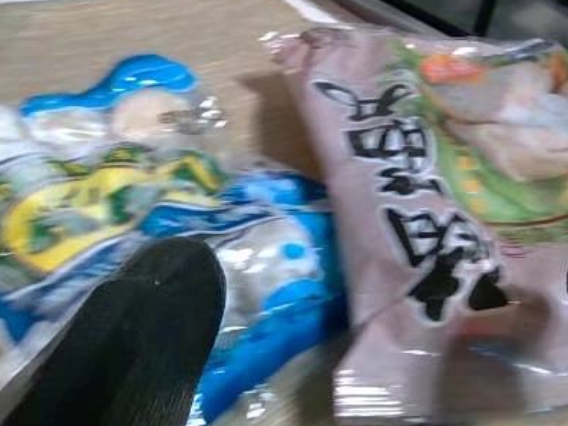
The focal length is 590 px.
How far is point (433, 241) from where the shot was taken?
0.130m

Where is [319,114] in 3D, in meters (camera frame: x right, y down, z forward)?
(0.011, -0.030, 0.176)

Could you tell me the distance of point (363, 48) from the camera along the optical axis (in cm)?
21.1

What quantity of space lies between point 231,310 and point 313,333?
1.9cm

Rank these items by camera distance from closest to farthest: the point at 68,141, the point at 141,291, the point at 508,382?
the point at 141,291 → the point at 508,382 → the point at 68,141

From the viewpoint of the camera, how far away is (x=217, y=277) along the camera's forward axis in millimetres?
102

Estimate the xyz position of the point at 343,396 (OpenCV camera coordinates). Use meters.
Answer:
(0.011, 0.035, 0.109)

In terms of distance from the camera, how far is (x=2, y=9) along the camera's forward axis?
27.4cm

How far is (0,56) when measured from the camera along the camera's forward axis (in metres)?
0.237

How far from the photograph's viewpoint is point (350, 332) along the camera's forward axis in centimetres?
13.3

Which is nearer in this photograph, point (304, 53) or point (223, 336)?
point (223, 336)

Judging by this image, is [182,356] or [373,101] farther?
[373,101]

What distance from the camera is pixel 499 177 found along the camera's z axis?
0.519 ft

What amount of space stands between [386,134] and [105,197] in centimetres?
7.8

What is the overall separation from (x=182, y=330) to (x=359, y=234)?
61mm

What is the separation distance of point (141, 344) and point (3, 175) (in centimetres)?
8.7

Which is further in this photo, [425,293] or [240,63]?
[240,63]

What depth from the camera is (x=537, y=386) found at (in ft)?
0.361

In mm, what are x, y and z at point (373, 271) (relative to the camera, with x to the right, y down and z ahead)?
(20, 13, 127)

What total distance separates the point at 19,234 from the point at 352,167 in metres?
0.080

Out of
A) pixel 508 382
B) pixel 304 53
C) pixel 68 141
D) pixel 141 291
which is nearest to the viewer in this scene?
pixel 141 291

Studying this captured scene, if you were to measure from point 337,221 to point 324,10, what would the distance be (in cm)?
21.7

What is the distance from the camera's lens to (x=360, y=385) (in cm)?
11.0
